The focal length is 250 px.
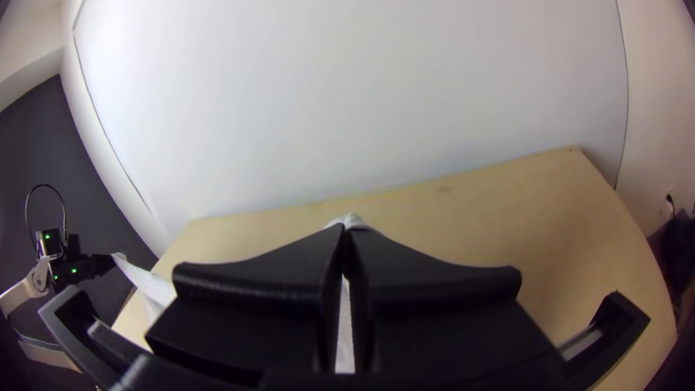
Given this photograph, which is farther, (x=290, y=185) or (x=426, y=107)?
(x=290, y=185)

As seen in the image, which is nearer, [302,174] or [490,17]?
[490,17]

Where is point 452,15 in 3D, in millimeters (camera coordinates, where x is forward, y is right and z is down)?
(355, 188, -267)

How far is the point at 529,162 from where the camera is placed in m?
0.394

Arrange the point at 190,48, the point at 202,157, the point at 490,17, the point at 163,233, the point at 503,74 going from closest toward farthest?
the point at 490,17, the point at 503,74, the point at 190,48, the point at 202,157, the point at 163,233

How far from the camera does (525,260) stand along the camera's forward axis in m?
0.247

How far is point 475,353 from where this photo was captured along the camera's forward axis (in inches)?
1.03

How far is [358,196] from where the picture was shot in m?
0.555

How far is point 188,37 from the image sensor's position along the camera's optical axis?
0.471m

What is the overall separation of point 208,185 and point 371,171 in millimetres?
527

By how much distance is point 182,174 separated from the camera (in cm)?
72.4

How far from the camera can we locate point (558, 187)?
0.307 m

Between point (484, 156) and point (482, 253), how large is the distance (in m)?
0.253

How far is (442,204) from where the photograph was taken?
1.374 feet

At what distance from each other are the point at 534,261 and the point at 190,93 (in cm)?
80.3

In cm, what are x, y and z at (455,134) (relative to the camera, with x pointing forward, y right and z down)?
(47.1, 22.1, -6.3)

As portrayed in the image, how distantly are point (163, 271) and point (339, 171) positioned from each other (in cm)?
64.9

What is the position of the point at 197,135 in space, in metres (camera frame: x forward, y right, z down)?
(0.621, -0.429, -0.087)

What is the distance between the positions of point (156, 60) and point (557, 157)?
1029 millimetres

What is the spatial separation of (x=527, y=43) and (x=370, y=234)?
1.614 ft

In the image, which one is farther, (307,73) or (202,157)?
(202,157)

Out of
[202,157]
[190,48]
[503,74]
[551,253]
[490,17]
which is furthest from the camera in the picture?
[202,157]

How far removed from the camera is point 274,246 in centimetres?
50.7
